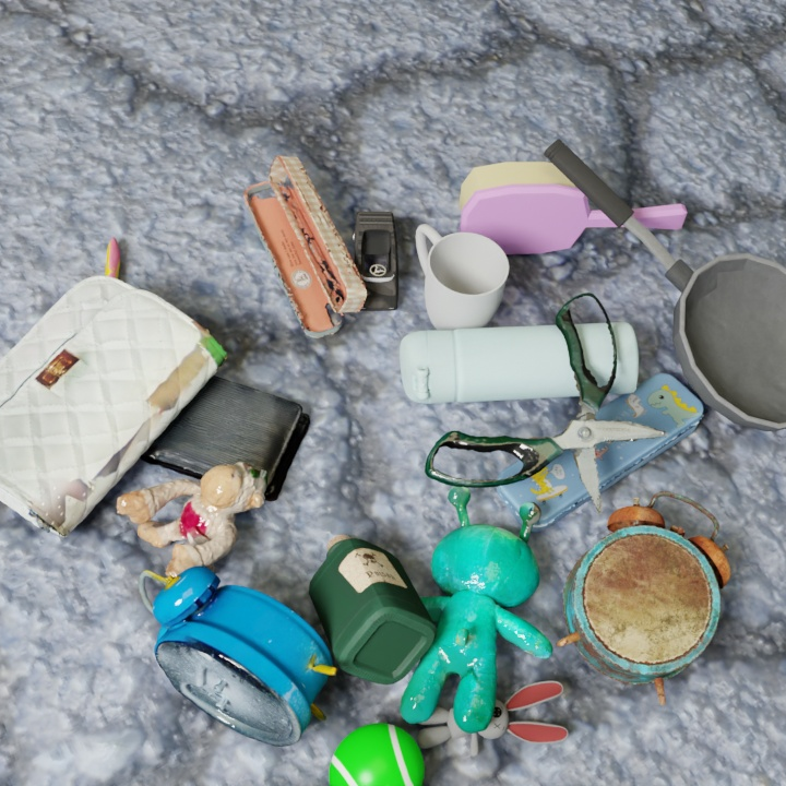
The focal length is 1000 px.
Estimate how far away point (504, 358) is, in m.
0.857
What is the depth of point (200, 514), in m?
0.727
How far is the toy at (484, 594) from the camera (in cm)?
76.4
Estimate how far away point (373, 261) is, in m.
0.910
